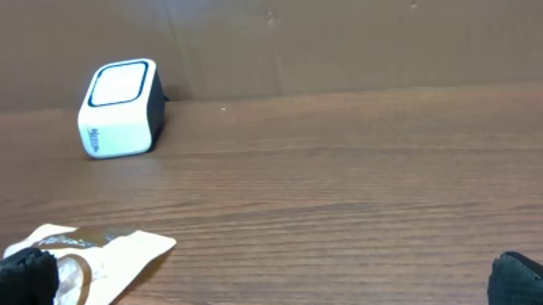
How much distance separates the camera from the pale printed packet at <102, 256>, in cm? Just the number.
38.9
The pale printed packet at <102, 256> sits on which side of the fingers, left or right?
left
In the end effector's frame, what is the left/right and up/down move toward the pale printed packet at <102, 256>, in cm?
16.0 to the left, 20.8 down
